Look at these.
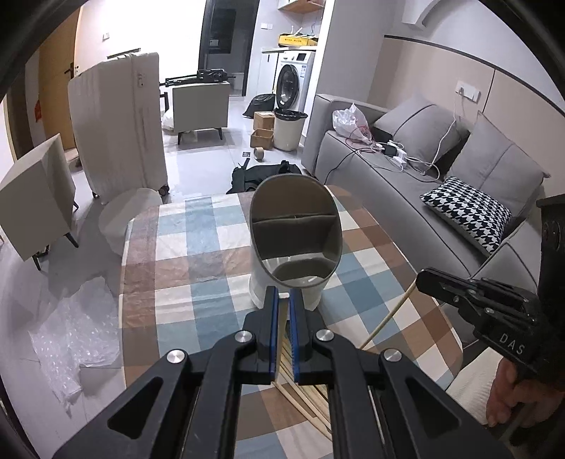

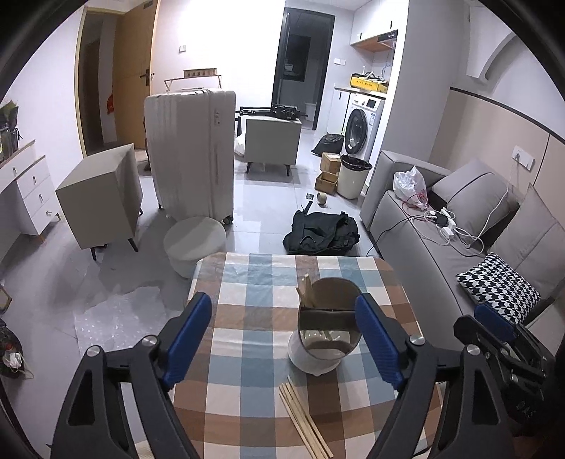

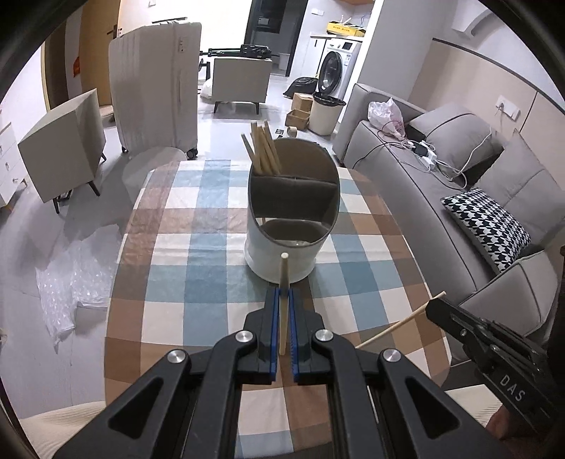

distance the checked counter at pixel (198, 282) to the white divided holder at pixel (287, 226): 16 cm
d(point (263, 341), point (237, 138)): 140 cm
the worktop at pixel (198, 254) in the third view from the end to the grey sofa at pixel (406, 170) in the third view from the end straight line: 91 cm
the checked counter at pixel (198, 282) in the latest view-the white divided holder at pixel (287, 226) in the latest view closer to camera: the white divided holder
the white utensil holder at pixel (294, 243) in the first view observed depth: 27 cm
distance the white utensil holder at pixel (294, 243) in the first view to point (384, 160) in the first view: 80 cm
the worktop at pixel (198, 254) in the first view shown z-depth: 38 cm
